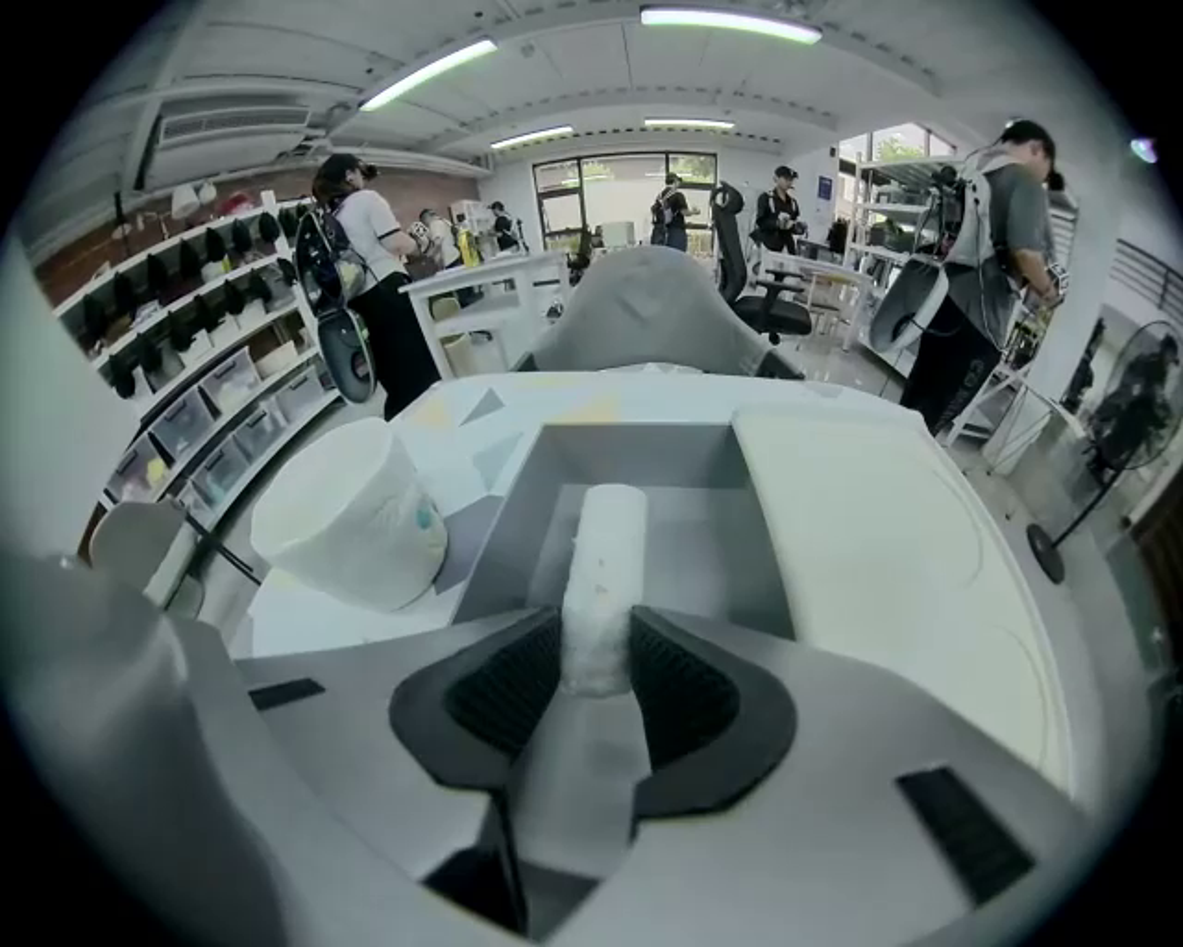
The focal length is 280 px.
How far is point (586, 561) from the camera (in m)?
0.11
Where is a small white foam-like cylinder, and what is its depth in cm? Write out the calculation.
Location: (607, 555)
Edge pixels: (567, 584), (642, 596)
Size in the image = sqrt((642 - 567)**2 + (596 - 584)**2) = 76 px
Actual size ~ 3.1 cm
Depth = focal length * actual size / size in the image = 280 * 3.1 / 76 = 11.4 cm
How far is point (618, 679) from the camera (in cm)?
9.5
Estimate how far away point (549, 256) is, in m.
1.07
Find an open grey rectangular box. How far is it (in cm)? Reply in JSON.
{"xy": [514, 502], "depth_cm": 15.4}
